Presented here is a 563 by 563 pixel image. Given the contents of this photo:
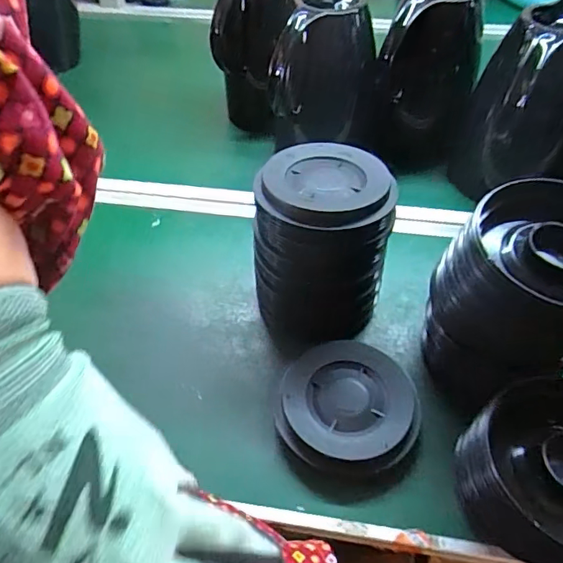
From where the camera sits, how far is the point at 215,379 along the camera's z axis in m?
0.461

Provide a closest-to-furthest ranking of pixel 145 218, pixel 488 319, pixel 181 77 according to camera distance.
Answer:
pixel 488 319
pixel 145 218
pixel 181 77

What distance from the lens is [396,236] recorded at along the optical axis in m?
0.570

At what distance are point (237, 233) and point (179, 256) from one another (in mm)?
73

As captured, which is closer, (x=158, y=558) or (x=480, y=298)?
(x=158, y=558)

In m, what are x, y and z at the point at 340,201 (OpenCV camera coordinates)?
(0.048, -0.065, 0.400)

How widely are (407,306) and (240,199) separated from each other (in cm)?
24.6

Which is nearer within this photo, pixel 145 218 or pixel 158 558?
pixel 158 558

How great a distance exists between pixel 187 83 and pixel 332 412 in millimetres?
689

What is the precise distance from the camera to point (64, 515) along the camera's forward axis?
11.4cm

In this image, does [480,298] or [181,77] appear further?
[181,77]

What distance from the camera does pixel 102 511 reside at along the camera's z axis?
0.393ft

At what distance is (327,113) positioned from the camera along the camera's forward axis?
2.195ft

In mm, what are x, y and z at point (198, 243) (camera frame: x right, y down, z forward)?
(-97, -45, 575)

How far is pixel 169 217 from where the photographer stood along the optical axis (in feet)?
1.980

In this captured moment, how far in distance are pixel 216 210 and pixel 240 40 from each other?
0.334m

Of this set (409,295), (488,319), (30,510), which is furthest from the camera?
(409,295)

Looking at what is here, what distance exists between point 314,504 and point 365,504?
4.0 centimetres

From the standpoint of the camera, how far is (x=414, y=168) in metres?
0.642

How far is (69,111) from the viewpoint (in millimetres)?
173

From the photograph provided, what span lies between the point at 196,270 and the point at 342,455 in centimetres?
26.3

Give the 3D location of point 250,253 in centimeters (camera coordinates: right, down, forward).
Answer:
(-3.5, -3.2, 55.8)

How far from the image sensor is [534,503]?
1.122 ft
